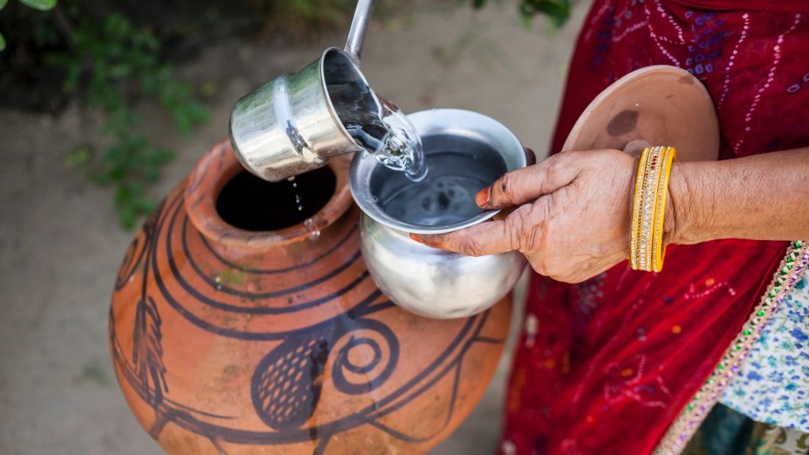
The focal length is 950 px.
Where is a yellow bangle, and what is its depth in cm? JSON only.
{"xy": [651, 208], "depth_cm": 49.5}
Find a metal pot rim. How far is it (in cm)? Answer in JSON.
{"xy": [426, 129], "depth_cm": 58.3}
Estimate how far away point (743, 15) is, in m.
0.52
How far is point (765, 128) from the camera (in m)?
0.53
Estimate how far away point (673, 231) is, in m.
0.52
